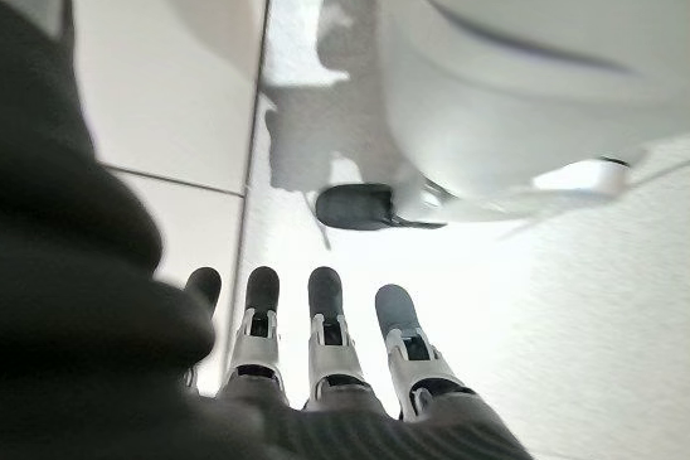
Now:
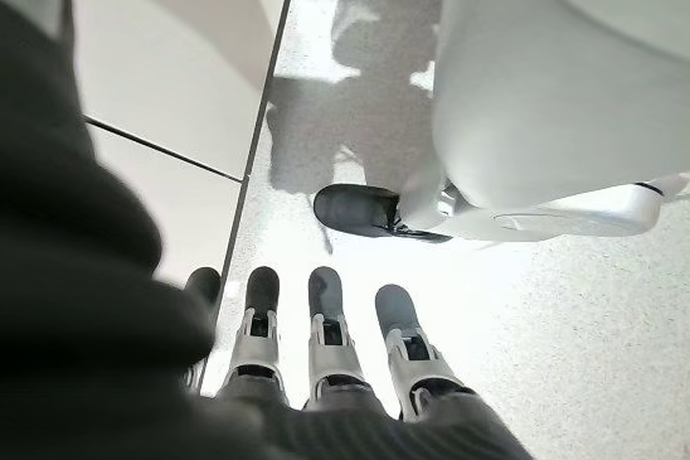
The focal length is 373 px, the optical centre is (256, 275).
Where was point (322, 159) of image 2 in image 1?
[319, 161]
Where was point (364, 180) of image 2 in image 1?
[360, 178]
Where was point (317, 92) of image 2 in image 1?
[306, 98]
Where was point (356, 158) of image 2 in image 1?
[351, 157]
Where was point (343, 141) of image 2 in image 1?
[336, 143]
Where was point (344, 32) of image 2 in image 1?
[325, 39]
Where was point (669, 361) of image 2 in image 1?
[681, 317]
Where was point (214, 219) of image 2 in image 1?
[222, 232]
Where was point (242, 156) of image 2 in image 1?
[241, 170]
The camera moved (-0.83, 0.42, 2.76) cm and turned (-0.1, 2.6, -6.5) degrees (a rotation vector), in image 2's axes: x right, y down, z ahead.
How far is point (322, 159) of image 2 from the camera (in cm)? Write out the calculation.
Same point in image 1: (319, 161)
Lens distortion: small
Corrected for the turn = (319, 161) rotated by (0.1, -2.6, 6.5) degrees = (314, 168)
Disparity in y = 168 - 159 = 9 px, too small to triangulate
Estimated depth: about 53.3 cm
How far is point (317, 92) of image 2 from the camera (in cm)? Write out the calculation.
Same point in image 1: (306, 98)
Lens distortion: small
Corrected for the turn = (306, 98) rotated by (0.1, -2.6, 6.5) degrees = (309, 104)
Disparity in y = 104 - 92 = 12 px
Pixels from centre = 104 - 275 = -171 px
Depth = (focal length * move down - pixels from centre * move ahead) / disparity = (373 * 0.42 - (-171) * 2.76) / 12 = (156.66 - (-471.96)) / 12 = 628.62 / 12 = 52.4 cm
